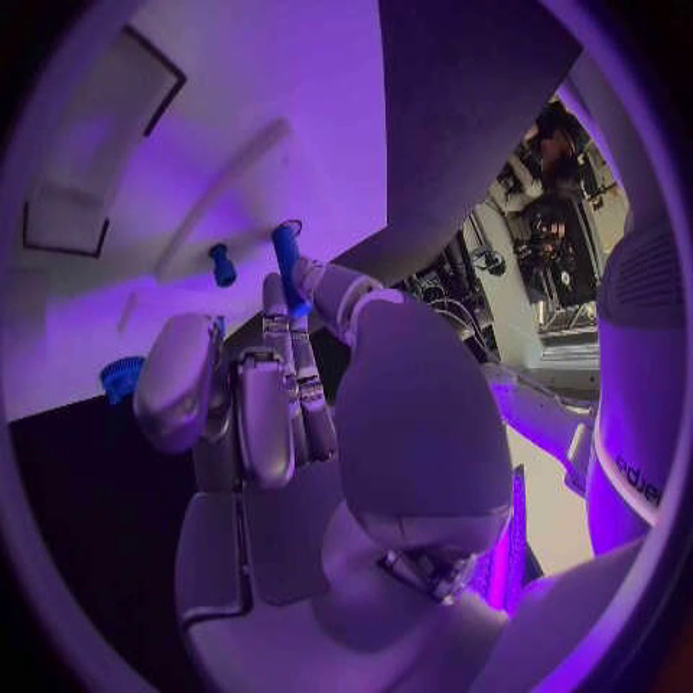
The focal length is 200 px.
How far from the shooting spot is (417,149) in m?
0.117

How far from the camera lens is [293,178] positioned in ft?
0.307

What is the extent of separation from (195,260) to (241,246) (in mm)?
32

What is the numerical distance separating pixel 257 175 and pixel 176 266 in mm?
68

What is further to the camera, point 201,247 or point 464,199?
point 464,199

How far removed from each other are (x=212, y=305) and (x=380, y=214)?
0.180 metres

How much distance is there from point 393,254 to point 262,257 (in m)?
0.251

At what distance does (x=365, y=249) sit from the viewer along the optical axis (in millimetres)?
247

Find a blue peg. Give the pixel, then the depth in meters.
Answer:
(288, 256), 0.116 meters

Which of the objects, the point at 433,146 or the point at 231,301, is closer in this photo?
the point at 433,146

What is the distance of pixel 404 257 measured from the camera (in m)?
0.374

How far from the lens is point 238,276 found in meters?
0.143

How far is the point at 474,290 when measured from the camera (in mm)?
514

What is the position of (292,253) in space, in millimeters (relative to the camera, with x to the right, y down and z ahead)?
(-31, -47, 117)

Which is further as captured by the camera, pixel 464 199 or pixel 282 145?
pixel 464 199

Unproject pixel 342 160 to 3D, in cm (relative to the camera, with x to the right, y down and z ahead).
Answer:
(0.1, -9.0, 10.0)

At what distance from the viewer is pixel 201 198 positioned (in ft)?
0.232

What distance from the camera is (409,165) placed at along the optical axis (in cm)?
13.1
